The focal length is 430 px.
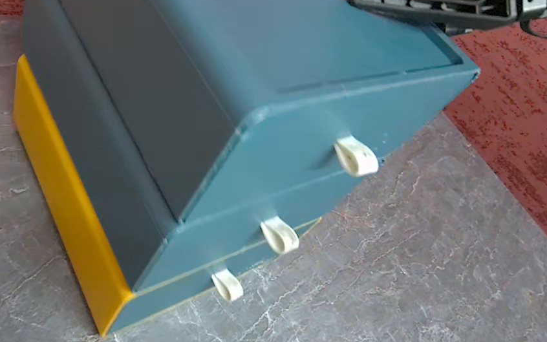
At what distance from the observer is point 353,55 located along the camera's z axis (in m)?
0.226

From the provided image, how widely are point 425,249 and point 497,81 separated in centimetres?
38.6

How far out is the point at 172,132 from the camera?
0.636 feet

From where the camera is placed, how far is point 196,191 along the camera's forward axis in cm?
19.1

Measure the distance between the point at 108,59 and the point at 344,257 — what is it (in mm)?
337

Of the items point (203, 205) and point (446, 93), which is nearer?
point (203, 205)

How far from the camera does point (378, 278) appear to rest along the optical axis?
491mm

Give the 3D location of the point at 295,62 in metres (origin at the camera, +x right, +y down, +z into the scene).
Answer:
(0.007, -0.044, 0.196)

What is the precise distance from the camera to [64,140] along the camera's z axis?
0.892ft

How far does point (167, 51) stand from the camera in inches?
7.31

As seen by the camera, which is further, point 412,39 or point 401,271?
point 401,271

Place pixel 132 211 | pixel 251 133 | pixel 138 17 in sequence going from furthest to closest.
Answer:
pixel 132 211 > pixel 138 17 > pixel 251 133

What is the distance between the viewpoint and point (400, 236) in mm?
553

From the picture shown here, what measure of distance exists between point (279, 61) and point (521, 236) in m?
0.617

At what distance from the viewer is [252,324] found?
37.2 centimetres

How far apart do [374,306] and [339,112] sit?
30.3cm

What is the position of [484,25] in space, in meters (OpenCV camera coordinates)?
(0.108, -0.073, 0.271)

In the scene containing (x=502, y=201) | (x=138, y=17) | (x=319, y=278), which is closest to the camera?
(x=138, y=17)

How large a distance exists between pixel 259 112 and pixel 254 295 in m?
0.256

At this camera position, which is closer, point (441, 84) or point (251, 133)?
point (251, 133)

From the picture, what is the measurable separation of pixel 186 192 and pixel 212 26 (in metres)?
0.069

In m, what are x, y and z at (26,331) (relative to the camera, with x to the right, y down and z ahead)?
(-0.168, 0.104, 0.266)

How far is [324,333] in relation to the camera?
0.408 meters
